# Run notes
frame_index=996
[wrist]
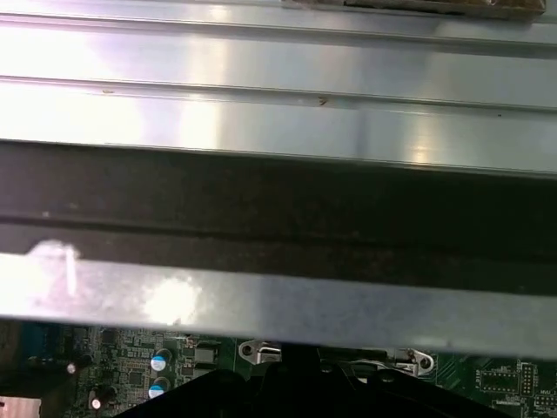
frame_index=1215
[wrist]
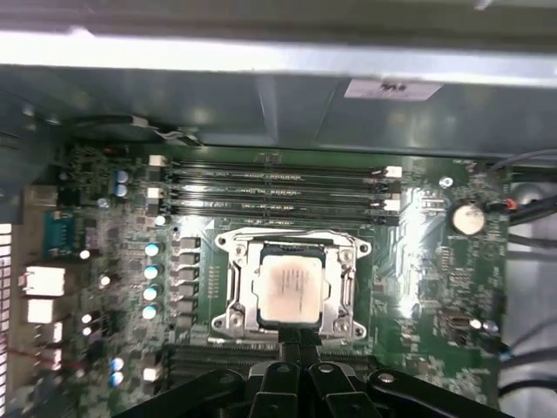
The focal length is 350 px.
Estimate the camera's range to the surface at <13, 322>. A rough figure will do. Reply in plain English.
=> The depth of the surface at <13, 322> is 20 cm.
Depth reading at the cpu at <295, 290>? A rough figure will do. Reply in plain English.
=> In camera coordinates, the cpu at <295, 290> has a depth of 23 cm.
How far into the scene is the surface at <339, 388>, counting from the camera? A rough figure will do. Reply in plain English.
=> The distance between the lens and the surface at <339, 388> is 10 cm.
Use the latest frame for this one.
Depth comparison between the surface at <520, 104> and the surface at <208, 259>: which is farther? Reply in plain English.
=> Given the surface at <520, 104> and the surface at <208, 259>, the farther one from the lens is the surface at <208, 259>.
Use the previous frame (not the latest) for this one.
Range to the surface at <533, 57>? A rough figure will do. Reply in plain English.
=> From where the picture was taken, the surface at <533, 57> is about 21 cm away.
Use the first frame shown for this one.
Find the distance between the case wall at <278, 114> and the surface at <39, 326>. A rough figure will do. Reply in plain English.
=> Between the case wall at <278, 114> and the surface at <39, 326>, the distance is 18 cm.
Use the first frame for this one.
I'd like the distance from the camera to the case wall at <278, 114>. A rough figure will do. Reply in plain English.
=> The image puts the case wall at <278, 114> at a depth of 22 cm.
